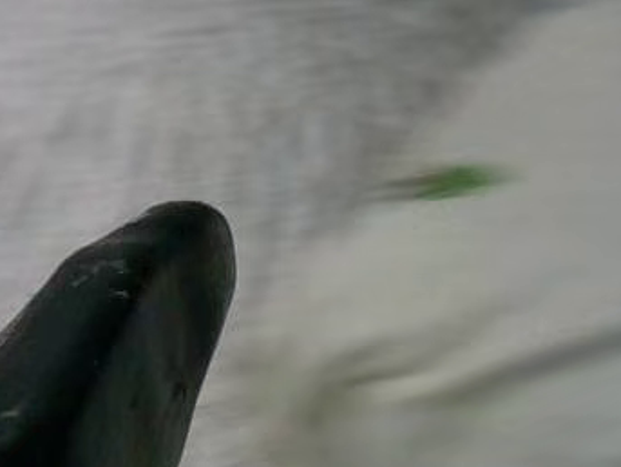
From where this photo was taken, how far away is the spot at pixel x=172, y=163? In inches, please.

The spot at pixel x=172, y=163 lies at roughly 22.3 in from the camera.

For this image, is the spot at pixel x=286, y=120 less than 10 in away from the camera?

no

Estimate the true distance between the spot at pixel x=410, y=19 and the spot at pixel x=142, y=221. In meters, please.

In the real scene, the spot at pixel x=410, y=19 and the spot at pixel x=142, y=221 are separated by 0.708 m, point to point.

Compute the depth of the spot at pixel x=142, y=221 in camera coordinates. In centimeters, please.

The z-distance from the camera to the spot at pixel x=142, y=221 is 9.2 cm.

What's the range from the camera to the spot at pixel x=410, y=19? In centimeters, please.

Seen from the camera, the spot at pixel x=410, y=19 lies at a depth of 75.3 cm.

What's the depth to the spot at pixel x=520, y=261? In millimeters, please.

The spot at pixel x=520, y=261 appears at a camera distance of 258 mm.

